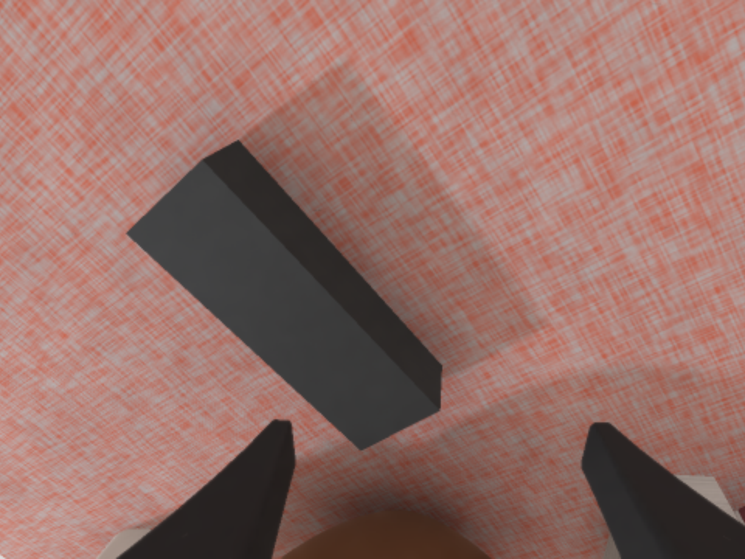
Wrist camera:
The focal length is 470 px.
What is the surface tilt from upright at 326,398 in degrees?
90 degrees
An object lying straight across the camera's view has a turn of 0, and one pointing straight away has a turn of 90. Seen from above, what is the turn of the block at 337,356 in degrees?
50 degrees
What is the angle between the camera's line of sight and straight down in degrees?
30 degrees
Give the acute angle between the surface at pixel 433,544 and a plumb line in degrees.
34 degrees
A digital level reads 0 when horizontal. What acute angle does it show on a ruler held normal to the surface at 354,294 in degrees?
0 degrees
